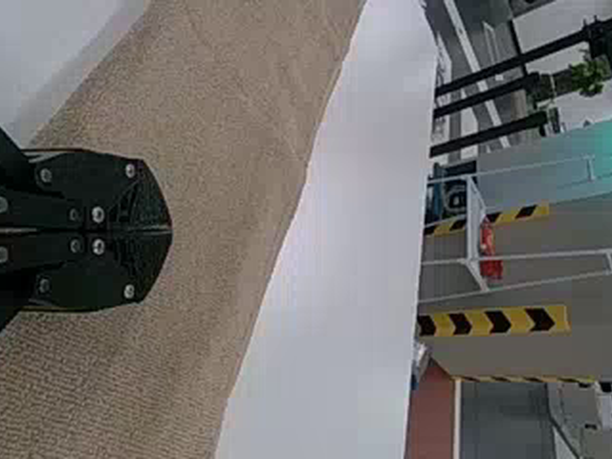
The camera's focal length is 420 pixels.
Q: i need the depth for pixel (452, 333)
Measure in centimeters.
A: 222.2 cm
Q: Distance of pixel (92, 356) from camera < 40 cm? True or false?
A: true
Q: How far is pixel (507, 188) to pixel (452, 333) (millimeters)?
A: 947 mm
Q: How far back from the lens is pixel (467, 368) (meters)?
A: 2.576 m
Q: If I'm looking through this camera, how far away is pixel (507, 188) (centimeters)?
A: 247.3 cm
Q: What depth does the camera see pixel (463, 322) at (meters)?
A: 2.185 m
